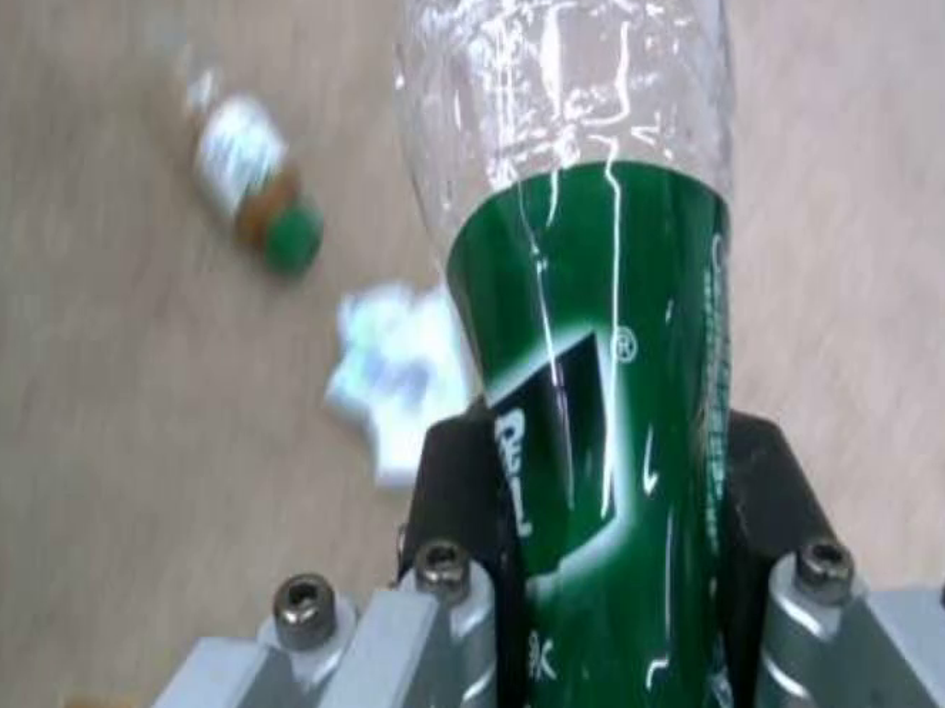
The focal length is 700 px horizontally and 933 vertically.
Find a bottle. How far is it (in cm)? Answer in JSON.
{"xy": [245, 168], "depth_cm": 45.9}
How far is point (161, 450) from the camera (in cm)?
41.3
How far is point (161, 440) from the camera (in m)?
0.415
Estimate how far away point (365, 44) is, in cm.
60.8
